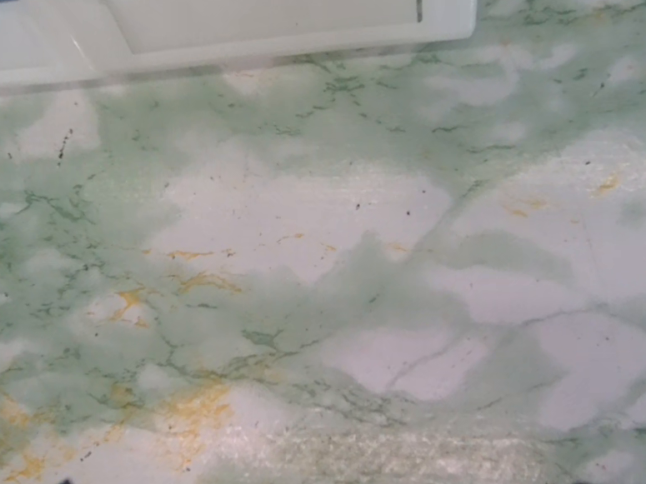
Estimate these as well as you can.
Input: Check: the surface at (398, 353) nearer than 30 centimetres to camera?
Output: yes
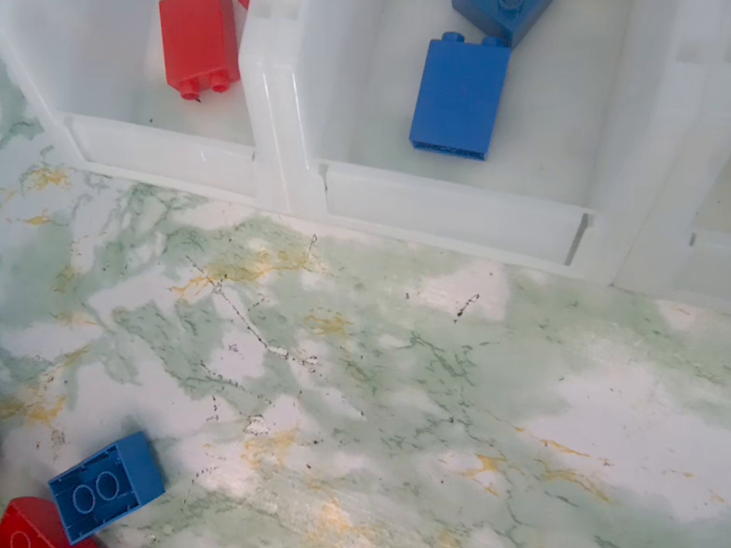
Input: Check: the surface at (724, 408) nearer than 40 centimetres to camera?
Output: yes
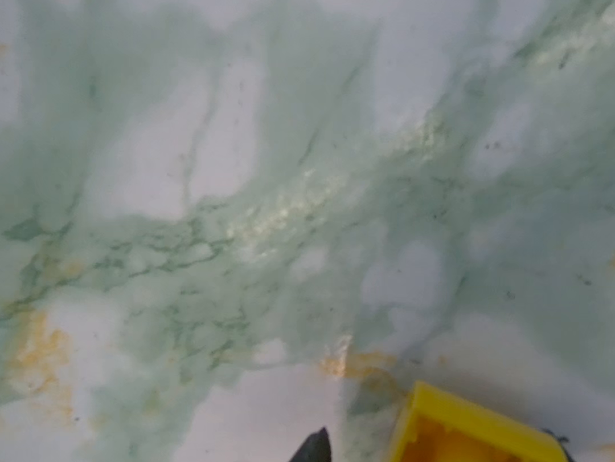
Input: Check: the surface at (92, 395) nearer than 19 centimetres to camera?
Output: yes
